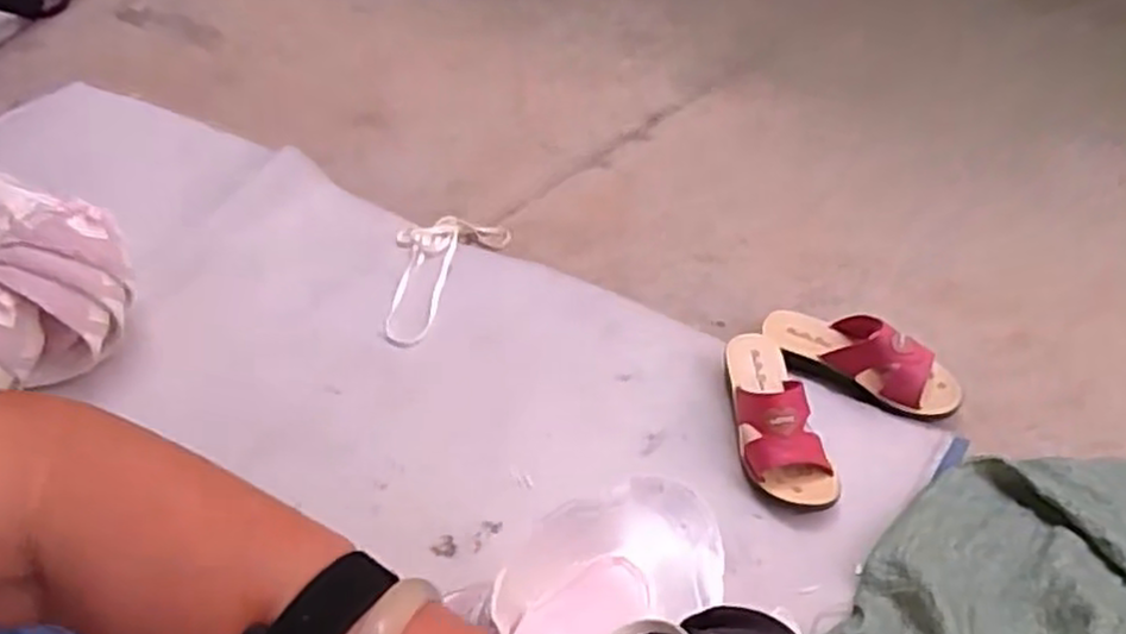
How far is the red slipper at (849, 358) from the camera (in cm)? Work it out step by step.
Edges: (774, 310), (959, 407)
True size across the view: about 24.1 cm
Apparent size = sqrt((959 - 774)^2 + (407 - 310)^2) = 209 px
Focal length: about 860 px
Distance = focal length * true size / apparent size = 860 * 24.1 / 209 = 99.2 cm
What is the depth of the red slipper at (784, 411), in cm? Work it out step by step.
Edges: (741, 334), (805, 510)
True size across the view: about 20.4 cm
Apparent size = sqrt((805 - 741)^2 + (510 - 334)^2) = 187 px
Distance = focal length * true size / apparent size = 860 * 20.4 / 187 = 93.8 cm
